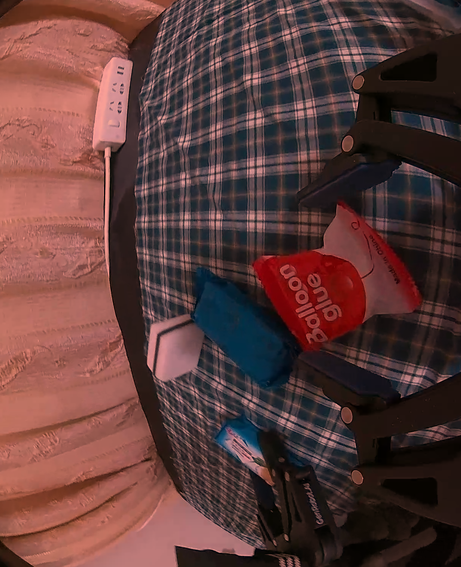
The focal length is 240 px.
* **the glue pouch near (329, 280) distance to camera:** 108 mm
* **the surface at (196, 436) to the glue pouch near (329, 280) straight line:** 308 mm
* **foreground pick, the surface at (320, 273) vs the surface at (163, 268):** the surface at (320, 273)
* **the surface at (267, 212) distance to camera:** 148 mm
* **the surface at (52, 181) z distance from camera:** 237 mm
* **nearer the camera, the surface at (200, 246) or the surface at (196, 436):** the surface at (200, 246)
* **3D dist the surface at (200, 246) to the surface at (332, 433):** 190 mm
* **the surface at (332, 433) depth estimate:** 141 mm
